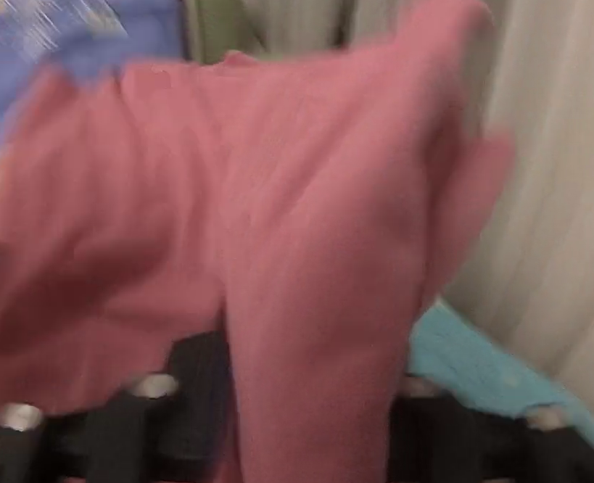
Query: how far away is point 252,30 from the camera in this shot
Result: 111.4 cm.
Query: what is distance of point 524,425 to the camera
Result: 7.2 cm.
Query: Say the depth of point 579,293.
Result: 58.6 cm.
